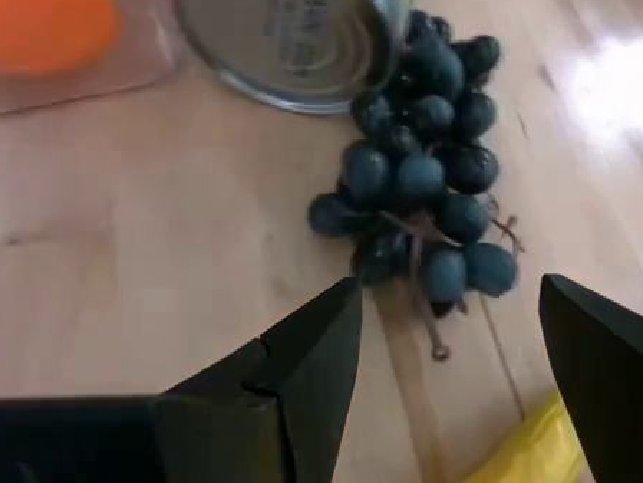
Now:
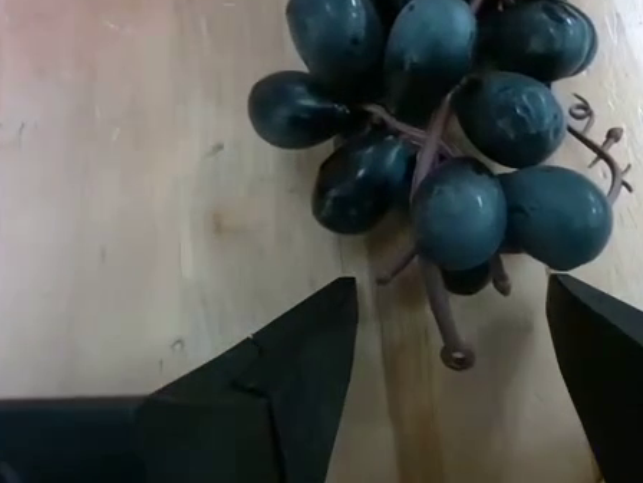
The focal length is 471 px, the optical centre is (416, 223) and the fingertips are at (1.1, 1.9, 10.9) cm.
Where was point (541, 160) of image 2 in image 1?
[478, 239]
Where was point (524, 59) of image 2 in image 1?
[462, 182]
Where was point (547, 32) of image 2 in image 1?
[475, 171]
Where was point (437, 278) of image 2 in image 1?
[428, 308]
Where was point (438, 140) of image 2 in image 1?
[422, 231]
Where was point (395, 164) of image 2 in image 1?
[400, 245]
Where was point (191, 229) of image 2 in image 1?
[262, 290]
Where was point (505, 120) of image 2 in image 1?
[461, 221]
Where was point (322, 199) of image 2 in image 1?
[358, 266]
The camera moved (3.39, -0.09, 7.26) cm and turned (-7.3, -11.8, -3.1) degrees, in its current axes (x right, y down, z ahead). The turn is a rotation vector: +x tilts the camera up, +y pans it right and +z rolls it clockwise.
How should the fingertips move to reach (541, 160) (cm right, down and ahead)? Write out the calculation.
In image 1: (478, 239)
Lens distortion: small
With the camera's turn undone = (478, 239) rotated by (7.3, 11.8, 3.1) degrees = (582, 184)
Shift in x = 582 − 541 = 41 px
Pixels from centre = 582 − 416 = 166 px
Depth = (focal length × move right − pixels from centre × move ahead) ÷ shift = (471 × 3.39 − 166 × 7.26) ÷ 41 = (1596.69 − 1205.16) ÷ 41 = 391.53 ÷ 41 = 9.5 cm
Right of the camera = (x − centre x) × depth ÷ focal length = (541 − 416) × 9.5 ÷ 471 = 2.5 cm
Down from the camera = (y − centre y) × depth ÷ focal length = (160 − 223) × 9.5 ÷ 471 = -1.3 cm
Offset = (right, down, depth) − fingertips = (2.5, -1.3, 9.5) − (1.1, 1.9, 10.9) = (1.4, -3.2, -1.4) cm
Between the fingers? no
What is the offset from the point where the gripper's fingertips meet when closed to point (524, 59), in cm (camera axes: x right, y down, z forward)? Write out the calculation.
In image 1: (462, 182)
Lens distortion: small
With the camera's turn undone = (462, 182) rotated by (7.3, 11.8, 3.1) degrees = (569, 123)
Shift in y = 123 − 59 = 64 px
Pixels from centre = 123 − 223 = -100 px
Depth = (focal length × move down − pixels from centre × move ahead) ÷ shift = (471 × (-0.09) − (-100) × 7.26) ÷ 64 = (-42.39 − (-726)) ÷ 64 = 683.61 ÷ 64 = 10.7 cm
Right of the camera = (x − centre x) × depth ÷ focal length = (524 − 416) × 10.7 ÷ 471 = 2.5 cm
Down from the camera = (y − centre y) × depth ÷ focal length = (59 − 223) × 10.7 ÷ 471 = -3.7 cm
Offset = (right, down, depth) − fingertips = (2.5, -3.7, 10.7) − (1.1, 1.9, 10.9) = (1.4, -5.6, -0.2) cm
Between the fingers? no
